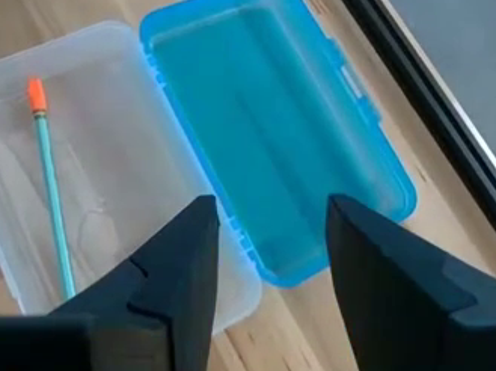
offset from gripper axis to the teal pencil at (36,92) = 14.6 cm to the left / 3.8 cm down
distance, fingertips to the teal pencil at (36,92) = 27.6 cm
